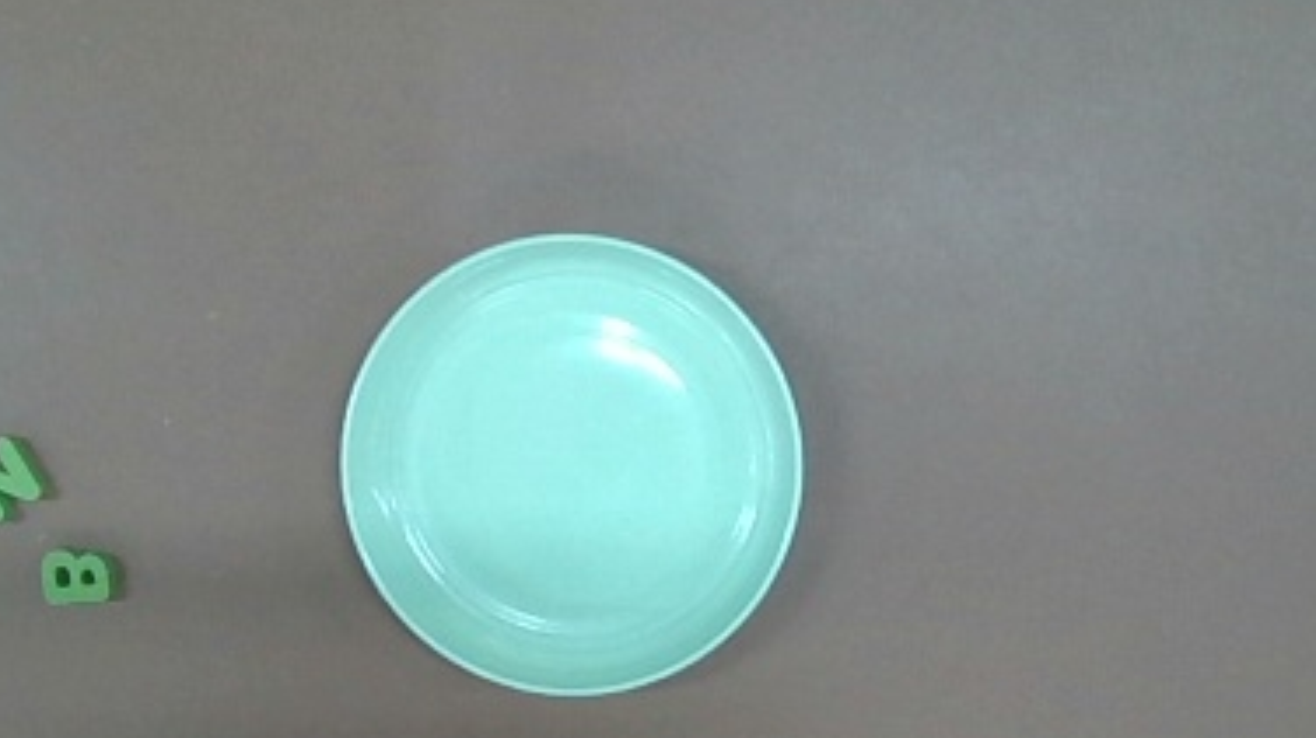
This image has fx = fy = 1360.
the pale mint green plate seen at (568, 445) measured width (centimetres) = 19.6
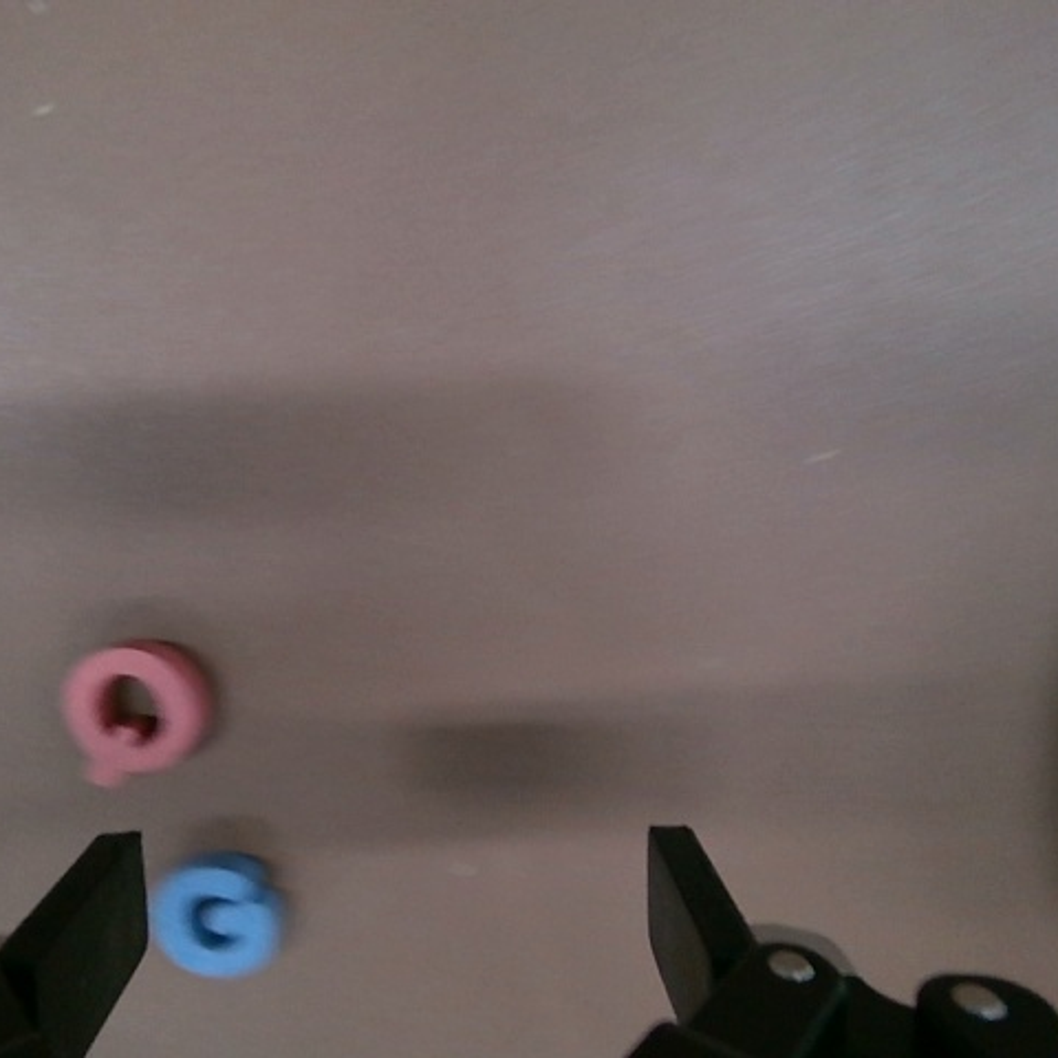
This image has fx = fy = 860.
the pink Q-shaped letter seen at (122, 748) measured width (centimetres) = 3.6
